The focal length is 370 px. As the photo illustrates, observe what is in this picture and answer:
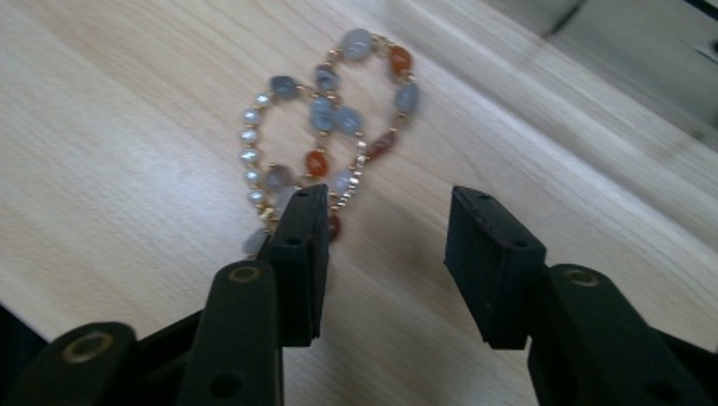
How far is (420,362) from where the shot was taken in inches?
4.80

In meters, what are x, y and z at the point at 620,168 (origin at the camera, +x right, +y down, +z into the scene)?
(0.084, -0.011, 0.117)

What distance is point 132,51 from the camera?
0.432 ft

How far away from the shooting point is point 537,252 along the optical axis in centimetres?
7.0

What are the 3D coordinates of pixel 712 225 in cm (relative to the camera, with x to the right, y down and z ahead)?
(11.1, 0.7, 11.5)

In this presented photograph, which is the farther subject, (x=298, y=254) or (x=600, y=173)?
(x=600, y=173)

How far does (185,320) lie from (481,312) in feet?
0.195

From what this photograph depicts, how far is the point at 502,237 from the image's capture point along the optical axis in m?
0.073

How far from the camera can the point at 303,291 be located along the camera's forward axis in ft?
0.242

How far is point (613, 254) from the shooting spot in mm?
117

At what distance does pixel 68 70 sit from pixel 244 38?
0.220 ft

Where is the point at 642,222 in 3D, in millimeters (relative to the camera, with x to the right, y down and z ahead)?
(91, 6, 117)

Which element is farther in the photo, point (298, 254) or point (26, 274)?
point (26, 274)

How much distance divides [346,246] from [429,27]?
0.258ft

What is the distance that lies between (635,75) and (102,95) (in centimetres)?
18.2

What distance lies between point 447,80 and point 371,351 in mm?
94

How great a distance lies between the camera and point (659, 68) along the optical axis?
117 millimetres

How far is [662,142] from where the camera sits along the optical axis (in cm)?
11.6

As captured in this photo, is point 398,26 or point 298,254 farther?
point 398,26

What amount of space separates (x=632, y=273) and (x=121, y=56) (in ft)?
0.623

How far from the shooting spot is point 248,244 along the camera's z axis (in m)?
0.126
